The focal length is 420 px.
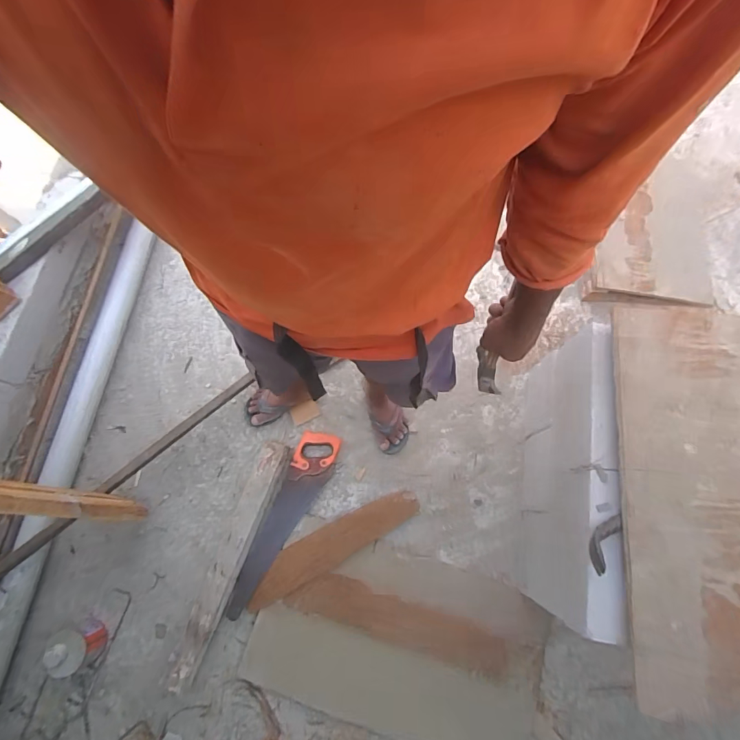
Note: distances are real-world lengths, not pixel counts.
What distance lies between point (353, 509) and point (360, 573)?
15.9cm

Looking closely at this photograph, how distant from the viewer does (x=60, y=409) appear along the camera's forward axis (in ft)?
3.81

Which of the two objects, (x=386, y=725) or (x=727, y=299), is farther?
(x=727, y=299)

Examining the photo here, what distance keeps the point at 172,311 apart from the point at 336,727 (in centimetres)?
121.5

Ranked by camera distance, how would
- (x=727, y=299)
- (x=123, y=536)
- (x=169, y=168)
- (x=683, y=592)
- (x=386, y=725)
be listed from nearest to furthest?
(x=169, y=168), (x=683, y=592), (x=386, y=725), (x=123, y=536), (x=727, y=299)

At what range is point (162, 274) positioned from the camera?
1341 millimetres

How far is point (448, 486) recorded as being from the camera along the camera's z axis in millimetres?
1149

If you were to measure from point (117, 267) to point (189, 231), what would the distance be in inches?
48.67

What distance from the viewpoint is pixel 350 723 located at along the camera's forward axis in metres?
1.02

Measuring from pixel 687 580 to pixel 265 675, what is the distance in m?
0.94

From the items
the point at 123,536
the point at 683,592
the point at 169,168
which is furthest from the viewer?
the point at 123,536

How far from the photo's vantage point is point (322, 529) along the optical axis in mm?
1117

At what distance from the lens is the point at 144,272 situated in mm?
1331

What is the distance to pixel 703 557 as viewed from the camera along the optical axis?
28.21 inches

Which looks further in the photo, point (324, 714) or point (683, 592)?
point (324, 714)

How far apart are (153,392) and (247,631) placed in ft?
2.30

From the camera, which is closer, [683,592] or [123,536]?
[683,592]

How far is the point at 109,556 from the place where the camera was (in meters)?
1.11

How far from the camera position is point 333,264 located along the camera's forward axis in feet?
0.81

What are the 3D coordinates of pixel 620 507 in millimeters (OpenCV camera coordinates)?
(452, 247, 757)

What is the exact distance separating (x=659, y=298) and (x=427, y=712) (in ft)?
4.15

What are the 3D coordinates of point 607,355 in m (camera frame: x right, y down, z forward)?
(0.470, -0.029, 0.831)

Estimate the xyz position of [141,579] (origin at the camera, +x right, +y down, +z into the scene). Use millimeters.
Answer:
(-595, 545, 1093)
